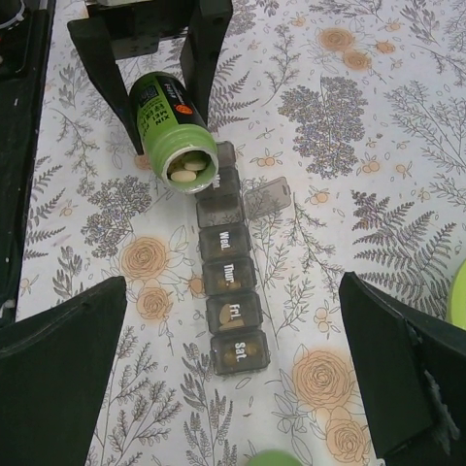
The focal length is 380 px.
Report the depth value at the green pill bottle seen at <176, 138>. No need to be exact. Answer in a sentence.
Answer:
From the viewpoint of this photo, the green pill bottle seen at <176, 138> is 255 millimetres away.
Can you estimate how wide the green pill bottle seen at <176, 138> actually is? No need to be exact. Answer in a sentence.
Answer:
The real width of the green pill bottle seen at <176, 138> is roughly 47 millimetres.
